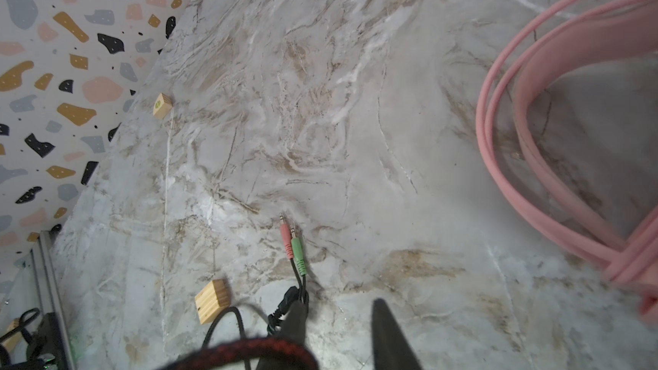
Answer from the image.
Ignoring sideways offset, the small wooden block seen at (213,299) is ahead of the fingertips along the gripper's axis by 12 centimetres.
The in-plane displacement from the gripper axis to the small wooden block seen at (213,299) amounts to 13 centimetres to the left and 15 centimetres down.
